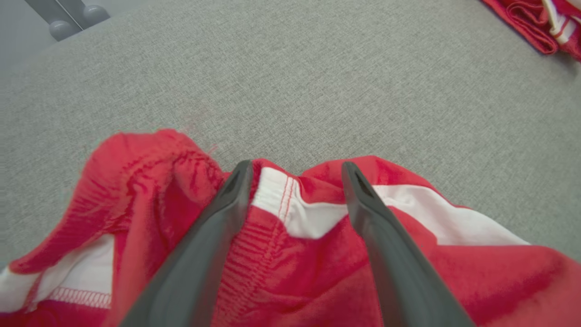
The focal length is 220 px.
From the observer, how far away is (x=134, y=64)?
17.3cm

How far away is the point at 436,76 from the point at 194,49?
20.0cm

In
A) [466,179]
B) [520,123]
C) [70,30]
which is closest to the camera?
[466,179]

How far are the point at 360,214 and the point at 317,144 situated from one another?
0.245 feet

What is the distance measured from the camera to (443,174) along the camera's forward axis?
5.79 inches

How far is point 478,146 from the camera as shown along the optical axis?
0.157 m

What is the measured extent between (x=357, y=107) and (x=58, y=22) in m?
0.570

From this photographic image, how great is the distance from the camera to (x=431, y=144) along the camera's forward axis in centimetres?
15.4

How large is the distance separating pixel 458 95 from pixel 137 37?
0.898 ft

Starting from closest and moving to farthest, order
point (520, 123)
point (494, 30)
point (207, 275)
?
point (207, 275) → point (520, 123) → point (494, 30)

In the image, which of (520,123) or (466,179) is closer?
(466,179)

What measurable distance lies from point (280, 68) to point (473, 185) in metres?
0.161

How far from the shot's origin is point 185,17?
19.9cm

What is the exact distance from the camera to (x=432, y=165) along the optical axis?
0.487 feet

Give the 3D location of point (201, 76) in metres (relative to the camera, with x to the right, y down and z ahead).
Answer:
(-0.068, -0.061, 0.168)

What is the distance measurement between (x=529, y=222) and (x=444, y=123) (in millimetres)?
88

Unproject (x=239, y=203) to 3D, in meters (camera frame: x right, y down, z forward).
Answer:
(-0.019, 0.018, 0.084)

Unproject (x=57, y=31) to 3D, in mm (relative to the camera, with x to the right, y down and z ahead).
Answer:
(-441, -234, 387)

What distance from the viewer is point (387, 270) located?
6.3cm

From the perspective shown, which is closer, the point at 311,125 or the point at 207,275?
the point at 207,275

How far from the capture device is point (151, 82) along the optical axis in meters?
0.165

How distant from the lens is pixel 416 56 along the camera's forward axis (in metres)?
0.185

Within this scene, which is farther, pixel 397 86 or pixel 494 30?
pixel 494 30
